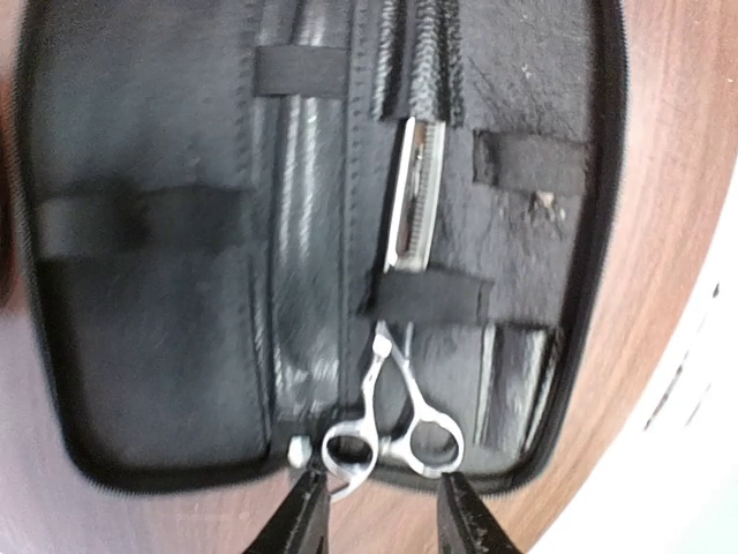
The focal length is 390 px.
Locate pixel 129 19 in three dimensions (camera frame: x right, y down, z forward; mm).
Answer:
(-82, -89, 89)

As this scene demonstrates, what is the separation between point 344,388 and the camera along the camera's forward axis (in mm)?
143

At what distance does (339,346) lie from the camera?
138 millimetres

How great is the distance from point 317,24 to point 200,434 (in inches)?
6.31

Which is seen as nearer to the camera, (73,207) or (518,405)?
(73,207)

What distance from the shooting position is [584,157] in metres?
0.112

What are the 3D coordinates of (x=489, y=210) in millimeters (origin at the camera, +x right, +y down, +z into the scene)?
(36, -25, 122)

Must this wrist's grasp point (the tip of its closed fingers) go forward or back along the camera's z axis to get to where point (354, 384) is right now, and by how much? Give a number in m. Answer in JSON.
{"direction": "forward", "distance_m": 0.049}

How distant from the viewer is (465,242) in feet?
0.412

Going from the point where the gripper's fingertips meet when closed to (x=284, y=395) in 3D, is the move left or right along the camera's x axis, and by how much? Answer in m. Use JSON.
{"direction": "left", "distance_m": 0.037}

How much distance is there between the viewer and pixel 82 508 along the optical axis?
192mm

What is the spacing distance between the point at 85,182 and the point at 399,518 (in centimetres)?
20.0

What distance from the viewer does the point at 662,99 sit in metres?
0.114

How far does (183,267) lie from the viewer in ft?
0.398

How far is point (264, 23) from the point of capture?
0.106m

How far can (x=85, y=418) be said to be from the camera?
127 mm

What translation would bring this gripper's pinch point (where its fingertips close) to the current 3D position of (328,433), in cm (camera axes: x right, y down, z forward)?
(-2.1, 0.5, 5.4)

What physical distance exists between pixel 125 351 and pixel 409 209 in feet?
0.384

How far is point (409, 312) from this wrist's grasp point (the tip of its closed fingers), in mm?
57

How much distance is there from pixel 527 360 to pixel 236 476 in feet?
0.405

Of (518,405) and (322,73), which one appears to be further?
(518,405)

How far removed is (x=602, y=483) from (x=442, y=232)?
162mm

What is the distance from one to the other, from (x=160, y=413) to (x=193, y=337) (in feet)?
0.128

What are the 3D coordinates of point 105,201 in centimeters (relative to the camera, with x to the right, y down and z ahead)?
(-9.1, -2.9, 10.5)
